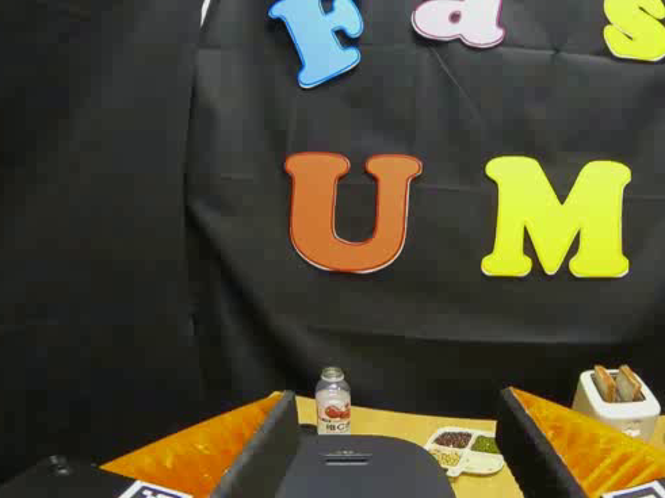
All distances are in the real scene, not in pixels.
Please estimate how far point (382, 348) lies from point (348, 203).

~37.4 centimeters

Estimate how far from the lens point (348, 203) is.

Around 94.8 centimeters.

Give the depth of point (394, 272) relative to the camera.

Close to 93.1 centimeters.

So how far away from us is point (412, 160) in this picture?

Its depth is about 90.3 centimeters.

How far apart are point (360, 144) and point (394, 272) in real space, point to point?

Straight line: 33.1 centimeters.

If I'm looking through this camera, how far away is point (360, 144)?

Roughly 93.0 centimeters from the viewpoint.

